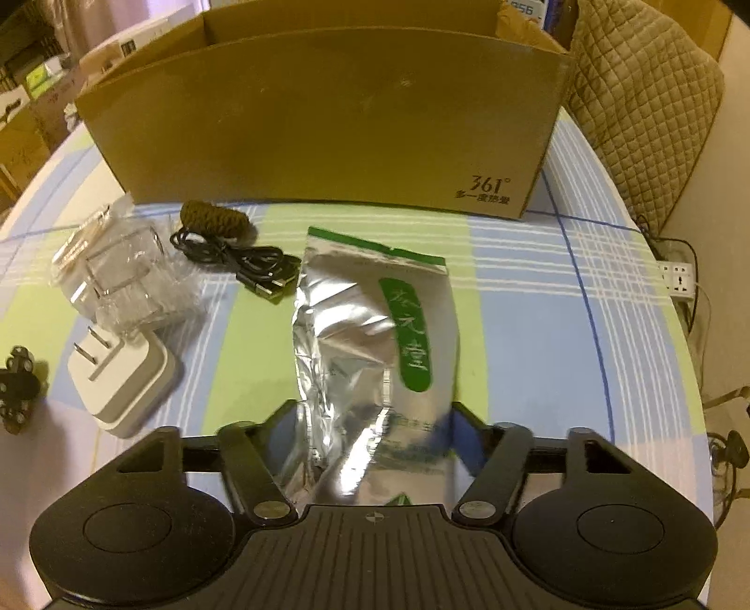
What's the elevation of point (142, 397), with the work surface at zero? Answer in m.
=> Its height is 0.016 m.
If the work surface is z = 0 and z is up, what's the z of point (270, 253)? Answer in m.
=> Its height is 0.017 m.
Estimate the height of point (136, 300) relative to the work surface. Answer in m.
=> Its height is 0.036 m.
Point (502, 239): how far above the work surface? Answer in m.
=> Its height is 0.000 m.
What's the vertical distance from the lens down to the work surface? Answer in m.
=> The camera is at 0.167 m.
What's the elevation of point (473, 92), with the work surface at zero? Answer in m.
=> It's 0.095 m up.
